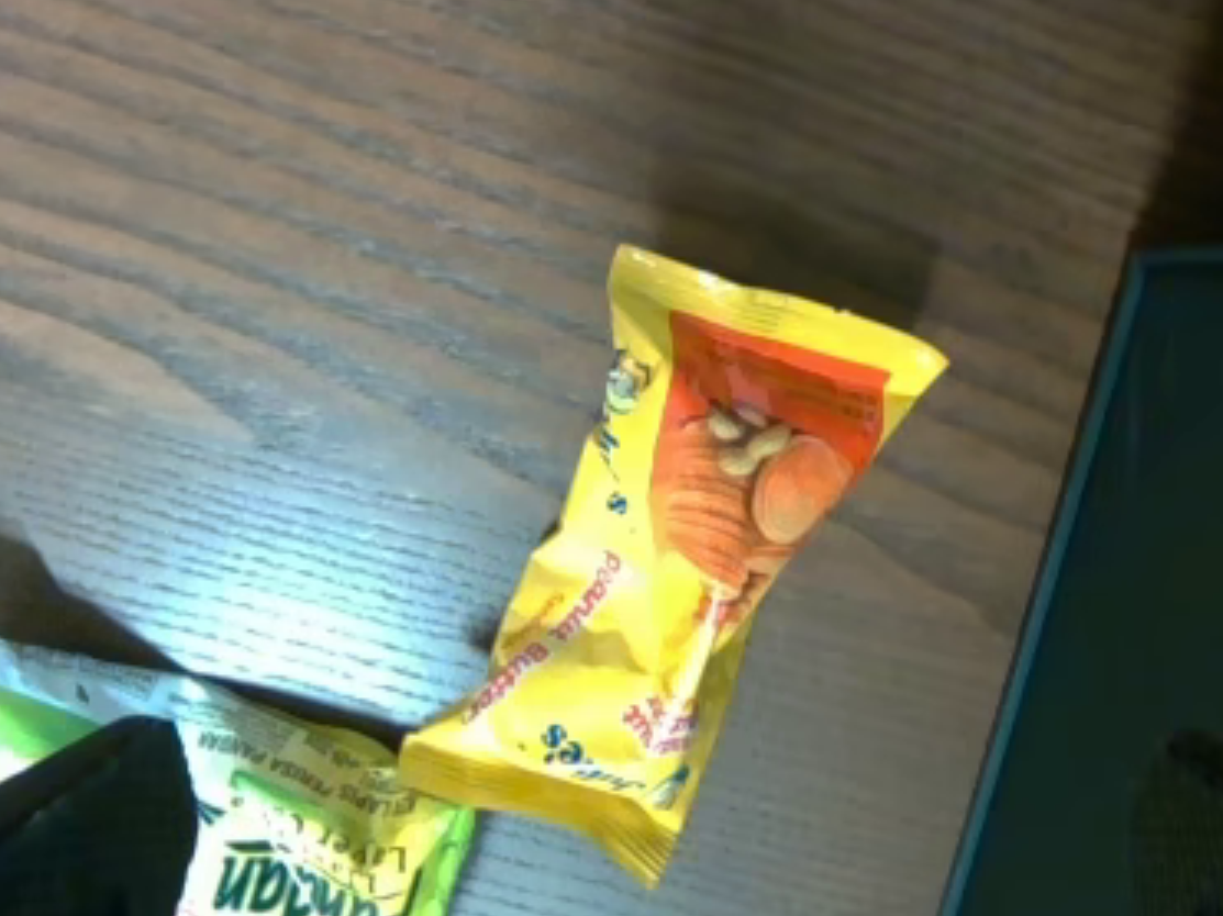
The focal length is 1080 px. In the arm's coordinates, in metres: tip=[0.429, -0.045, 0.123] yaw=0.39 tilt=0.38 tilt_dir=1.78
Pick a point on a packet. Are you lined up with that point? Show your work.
Packet: at (759, 397)
Going straight down, the gripper lands at: (609, 533)
Error right in the picture ≈ 0.025 m
Error up in the picture ≈ 0.027 m
Picture right, in the arm's axes = (cos(yaw), sin(yaw)) = (cos(0.39), sin(0.39)) = (0.925, 0.380)
Picture up, in the arm's axes = (-sin(yaw), cos(yaw)) = (-0.380, 0.925)
Move = error right × picture right + error up × picture up = 0.025 × (0.925, 0.380) + 0.027 × (-0.380, 0.925) = (0.013, 0.034) m
Goal = tip + move = (0.429, -0.045) + (0.013, 0.034) = (0.442, -0.011) m
Length of the move = √(0.013² + 0.034²) = 0.036 m
Lined up (within 0.02 m)? 0.036 ≥ 0.02, so no
